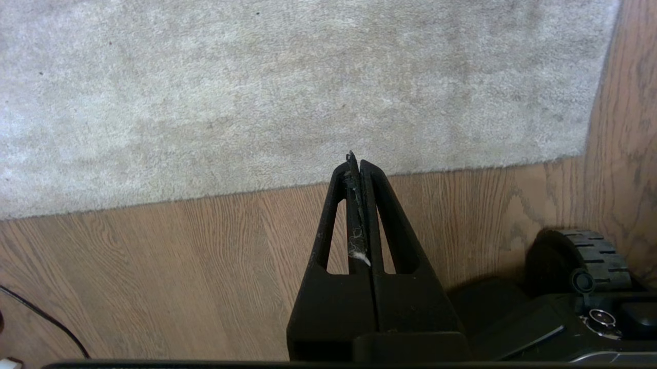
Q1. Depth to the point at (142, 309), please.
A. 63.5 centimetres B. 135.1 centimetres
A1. A. 63.5 centimetres

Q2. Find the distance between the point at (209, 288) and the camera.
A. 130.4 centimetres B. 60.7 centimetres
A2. B. 60.7 centimetres

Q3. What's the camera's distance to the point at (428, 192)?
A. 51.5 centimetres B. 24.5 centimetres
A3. A. 51.5 centimetres

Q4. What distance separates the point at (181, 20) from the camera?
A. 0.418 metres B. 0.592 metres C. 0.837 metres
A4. A. 0.418 metres

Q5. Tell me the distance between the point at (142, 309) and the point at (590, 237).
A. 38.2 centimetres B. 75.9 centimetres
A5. B. 75.9 centimetres

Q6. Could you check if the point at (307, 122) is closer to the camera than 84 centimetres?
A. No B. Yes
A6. B. Yes

